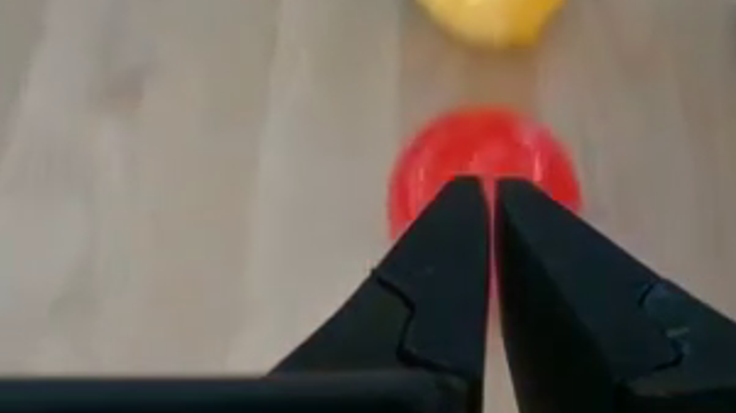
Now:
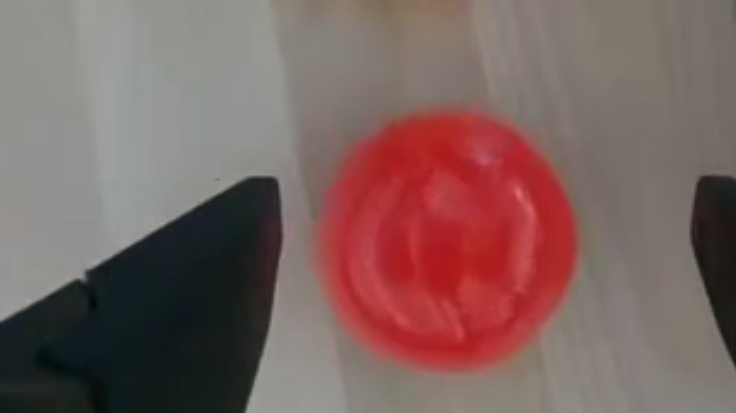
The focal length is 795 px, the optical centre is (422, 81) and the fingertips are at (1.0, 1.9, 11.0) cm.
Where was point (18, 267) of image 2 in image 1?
[199, 183]
